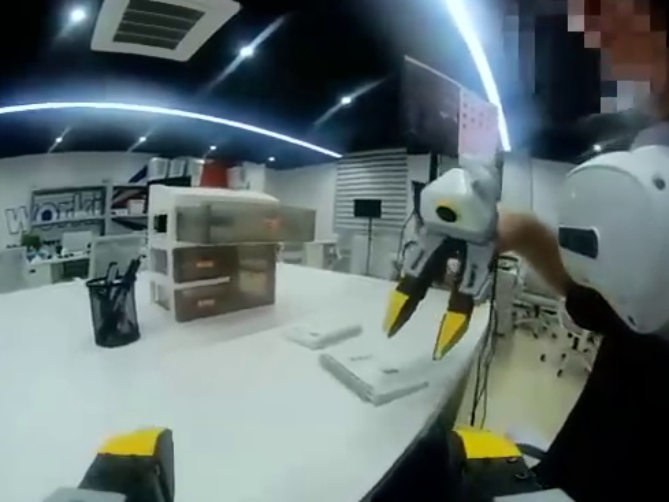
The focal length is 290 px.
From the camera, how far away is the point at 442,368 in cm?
34.4

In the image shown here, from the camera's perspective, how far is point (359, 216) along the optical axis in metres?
5.506

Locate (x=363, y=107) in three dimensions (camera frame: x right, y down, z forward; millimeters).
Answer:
(443, -2098, 3815)

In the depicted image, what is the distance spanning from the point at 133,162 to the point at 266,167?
9.578 ft

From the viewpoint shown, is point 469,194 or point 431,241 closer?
point 469,194

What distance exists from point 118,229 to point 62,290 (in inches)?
172.26

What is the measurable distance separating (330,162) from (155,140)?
11.308 ft

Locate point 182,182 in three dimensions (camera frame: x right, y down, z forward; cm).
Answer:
(-161.5, -80.0, 277.3)

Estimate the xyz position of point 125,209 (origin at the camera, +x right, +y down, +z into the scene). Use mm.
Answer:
(-3560, -867, 4013)

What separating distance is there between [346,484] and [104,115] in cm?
489.7

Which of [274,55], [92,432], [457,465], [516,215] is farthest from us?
[274,55]

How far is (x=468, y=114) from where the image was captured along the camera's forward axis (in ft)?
3.448

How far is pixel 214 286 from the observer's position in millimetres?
482

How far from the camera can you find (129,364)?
0.919 ft

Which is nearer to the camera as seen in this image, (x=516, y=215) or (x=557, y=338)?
(x=516, y=215)

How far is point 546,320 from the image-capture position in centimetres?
305.8

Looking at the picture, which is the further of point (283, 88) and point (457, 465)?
point (283, 88)

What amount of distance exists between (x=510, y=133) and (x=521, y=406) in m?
3.822

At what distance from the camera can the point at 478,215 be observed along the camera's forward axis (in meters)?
0.260

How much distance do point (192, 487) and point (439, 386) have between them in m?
0.281

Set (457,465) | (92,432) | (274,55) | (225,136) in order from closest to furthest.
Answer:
(457,465) < (92,432) < (274,55) < (225,136)

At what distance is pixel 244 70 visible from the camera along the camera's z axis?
2745 millimetres

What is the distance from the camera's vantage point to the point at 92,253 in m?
1.485
